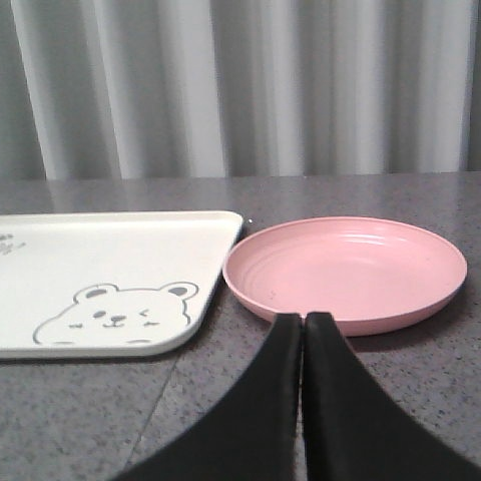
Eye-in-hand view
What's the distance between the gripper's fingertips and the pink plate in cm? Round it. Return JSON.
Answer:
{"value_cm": 32}
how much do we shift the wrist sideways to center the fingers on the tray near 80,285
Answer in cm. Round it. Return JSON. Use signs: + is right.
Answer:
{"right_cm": -19}
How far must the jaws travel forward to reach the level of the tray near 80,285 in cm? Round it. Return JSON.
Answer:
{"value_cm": 29}
